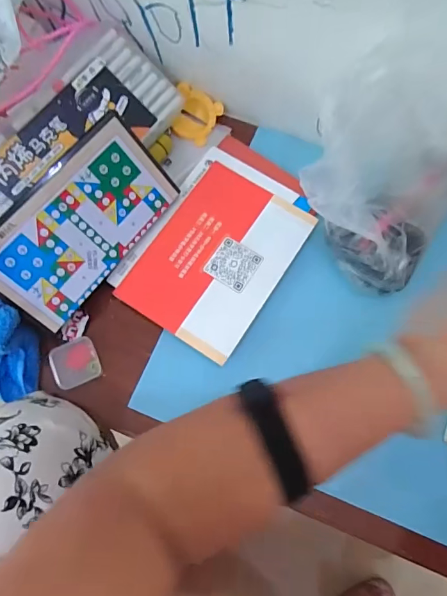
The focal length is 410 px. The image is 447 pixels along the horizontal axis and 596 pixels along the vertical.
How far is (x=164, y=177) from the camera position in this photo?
1.512 feet

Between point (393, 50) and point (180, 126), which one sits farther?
point (180, 126)

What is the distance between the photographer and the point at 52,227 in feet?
1.352

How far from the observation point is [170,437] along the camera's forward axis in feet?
0.777

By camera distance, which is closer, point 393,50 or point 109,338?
point 393,50

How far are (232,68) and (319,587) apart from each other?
772 millimetres

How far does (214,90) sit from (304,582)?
743 mm

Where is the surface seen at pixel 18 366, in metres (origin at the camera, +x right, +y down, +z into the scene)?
(-0.210, 0.071, 0.425)

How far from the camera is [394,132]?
0.406 meters

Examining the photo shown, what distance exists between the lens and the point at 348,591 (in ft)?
2.226

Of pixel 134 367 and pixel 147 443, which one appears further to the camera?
pixel 134 367

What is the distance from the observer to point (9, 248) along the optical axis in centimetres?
39.6

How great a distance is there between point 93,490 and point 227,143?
415 mm

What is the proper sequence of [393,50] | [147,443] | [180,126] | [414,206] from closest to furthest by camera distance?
1. [147,443]
2. [393,50]
3. [414,206]
4. [180,126]

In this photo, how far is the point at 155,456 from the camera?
0.742 ft

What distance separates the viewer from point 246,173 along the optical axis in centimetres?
49.1

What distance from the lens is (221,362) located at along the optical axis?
42.7 centimetres

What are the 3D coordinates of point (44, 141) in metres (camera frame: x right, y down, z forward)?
(-0.187, -0.163, 0.434)

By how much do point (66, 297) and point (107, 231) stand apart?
0.265ft

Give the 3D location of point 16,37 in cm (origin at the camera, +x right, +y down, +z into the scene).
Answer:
(-19.8, -24.9, 39.6)

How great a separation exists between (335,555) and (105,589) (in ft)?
2.067

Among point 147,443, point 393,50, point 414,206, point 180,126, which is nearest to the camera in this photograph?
point 147,443

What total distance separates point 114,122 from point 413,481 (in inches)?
18.30
